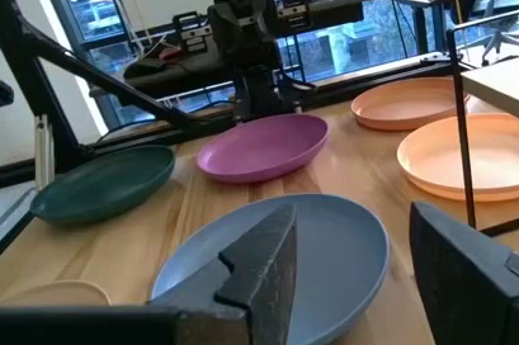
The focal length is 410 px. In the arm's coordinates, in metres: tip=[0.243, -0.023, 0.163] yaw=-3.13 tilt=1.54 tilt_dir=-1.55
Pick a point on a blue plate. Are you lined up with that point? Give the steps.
Blue plate: at (343, 245)
Where the gripper would land if it went straight down: below the image
Error right in the image ≈ -0.021 m
Error up in the image ≈ 0.215 m
Image right, in the arm's axes = (cos(yaw), sin(yaw)) = (cos(-3.13), sin(-3.13)) = (-1.000, -0.012)
Image up, in the arm's axes = (-sin(yaw), cos(yaw)) = (0.012, -1.000)
Move = error right × image right + error up × image up = -0.021 × (-1.000, -0.012) + 0.215 × (0.012, -1.000) = (0.024, -0.215) m
Goal = tip + move = (0.243, -0.023) + (0.024, -0.215) = (0.267, -0.238) m
Distance to move = √(0.024² + (-0.215)²) = 0.216 m
Lined up (within 0.02 m)? 0.216 ≥ 0.02, so no
